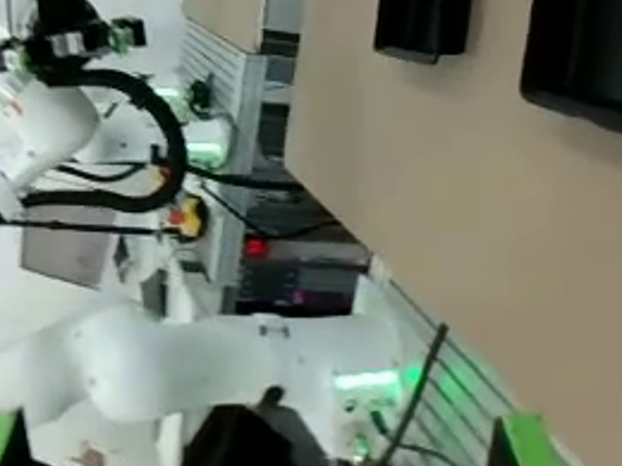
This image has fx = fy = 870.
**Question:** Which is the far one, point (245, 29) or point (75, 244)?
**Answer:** point (75, 244)

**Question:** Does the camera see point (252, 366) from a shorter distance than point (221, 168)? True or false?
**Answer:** True.

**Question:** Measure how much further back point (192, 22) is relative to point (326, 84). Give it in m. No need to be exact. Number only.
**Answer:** 1.7

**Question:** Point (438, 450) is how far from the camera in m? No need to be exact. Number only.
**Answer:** 1.0

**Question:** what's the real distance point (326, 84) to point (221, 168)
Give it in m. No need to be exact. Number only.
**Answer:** 1.1

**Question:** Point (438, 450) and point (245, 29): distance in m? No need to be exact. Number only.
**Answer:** 1.3

